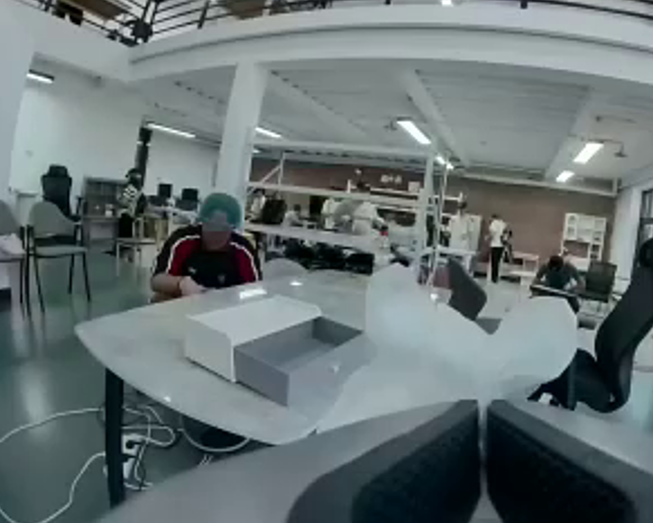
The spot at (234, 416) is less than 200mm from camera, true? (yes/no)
no
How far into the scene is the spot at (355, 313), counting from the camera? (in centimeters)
Estimated at 105.1cm.
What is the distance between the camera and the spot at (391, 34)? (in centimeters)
Roughly 257.5cm.
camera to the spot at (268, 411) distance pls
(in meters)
It's 0.535m away.
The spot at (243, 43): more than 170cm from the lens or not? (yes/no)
yes
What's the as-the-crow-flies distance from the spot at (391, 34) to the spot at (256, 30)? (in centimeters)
Just about 145.1cm.
